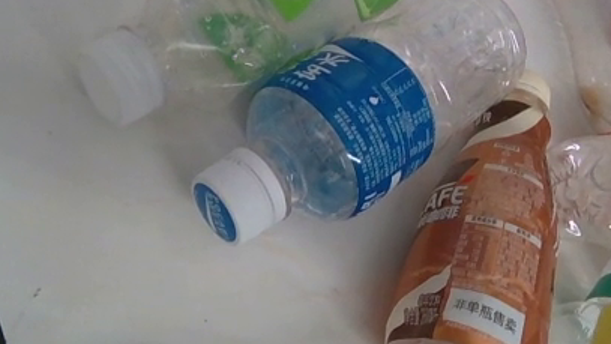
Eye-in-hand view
If this photo were flipped upside down, would the brown coffee bottle at column 473, row 251 appear below the blue-label bottle at column 361, row 116? no
Copying the photo's arrangement of the blue-label bottle at column 361, row 116 and the brown coffee bottle at column 473, row 251 onto a shelf, which side would the blue-label bottle at column 361, row 116 occupy, right or left? left
Suppose the brown coffee bottle at column 473, row 251 gets bumped leftward in the photo. Does that move it toward the centre? yes
